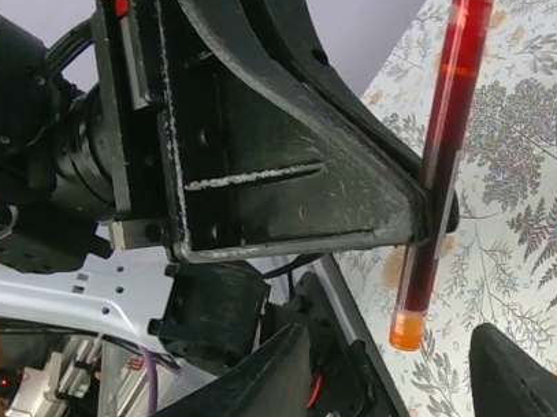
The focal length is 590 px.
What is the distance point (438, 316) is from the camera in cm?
42.4

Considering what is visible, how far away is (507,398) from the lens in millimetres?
88

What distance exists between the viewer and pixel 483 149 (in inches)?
18.12

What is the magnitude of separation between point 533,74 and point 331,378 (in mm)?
299

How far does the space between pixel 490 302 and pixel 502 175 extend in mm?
102

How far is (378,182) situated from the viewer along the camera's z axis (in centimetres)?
15.4

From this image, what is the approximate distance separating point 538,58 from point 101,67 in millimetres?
362

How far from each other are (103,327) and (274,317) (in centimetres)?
14.0

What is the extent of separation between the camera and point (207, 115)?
0.197 meters

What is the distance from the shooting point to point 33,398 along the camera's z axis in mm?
1408

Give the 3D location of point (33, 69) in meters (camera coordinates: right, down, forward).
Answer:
(-0.090, -0.051, 0.248)

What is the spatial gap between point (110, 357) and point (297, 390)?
3.708 feet

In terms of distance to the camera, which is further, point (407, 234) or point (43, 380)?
point (43, 380)

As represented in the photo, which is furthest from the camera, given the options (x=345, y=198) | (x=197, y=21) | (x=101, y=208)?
(x=101, y=208)

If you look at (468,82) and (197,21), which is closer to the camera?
(468,82)

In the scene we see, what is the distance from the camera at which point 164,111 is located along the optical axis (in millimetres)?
196

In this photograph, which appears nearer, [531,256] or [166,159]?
[166,159]

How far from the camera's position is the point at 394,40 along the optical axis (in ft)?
2.398

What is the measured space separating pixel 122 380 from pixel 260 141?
952 mm

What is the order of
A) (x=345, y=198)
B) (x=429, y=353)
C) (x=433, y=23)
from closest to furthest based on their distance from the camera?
1. (x=345, y=198)
2. (x=429, y=353)
3. (x=433, y=23)

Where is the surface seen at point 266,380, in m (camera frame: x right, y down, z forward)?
(-0.002, 0.029, 0.101)

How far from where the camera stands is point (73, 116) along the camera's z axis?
0.819 ft

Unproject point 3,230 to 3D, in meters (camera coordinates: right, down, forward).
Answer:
(-0.128, 0.012, 0.310)
